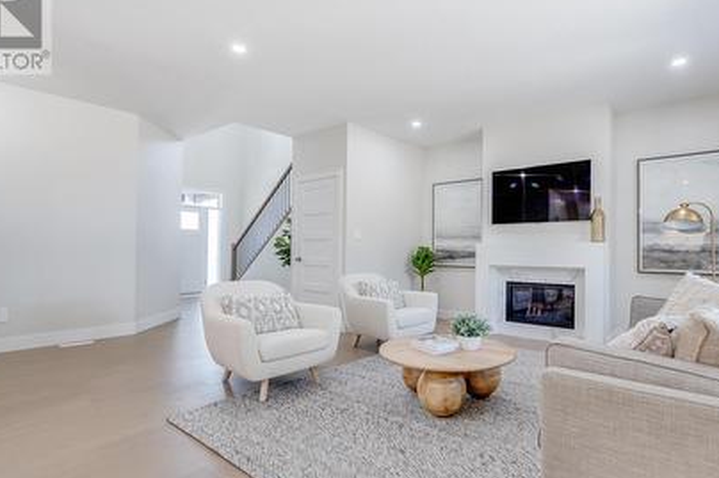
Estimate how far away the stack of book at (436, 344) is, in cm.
270.9
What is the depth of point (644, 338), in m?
1.479
